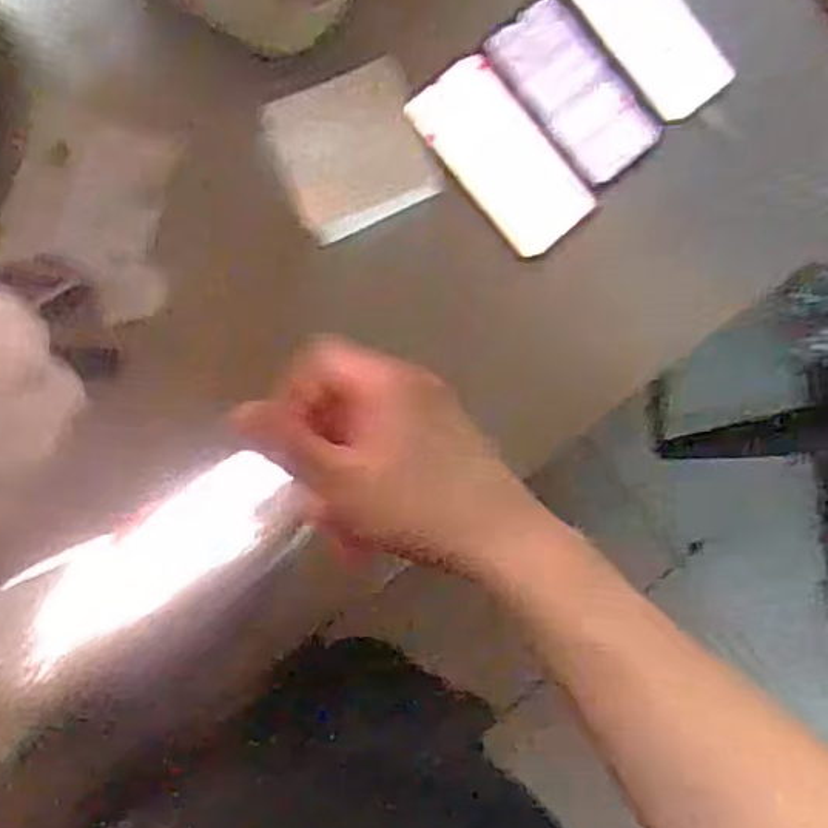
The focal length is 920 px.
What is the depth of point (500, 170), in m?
0.745
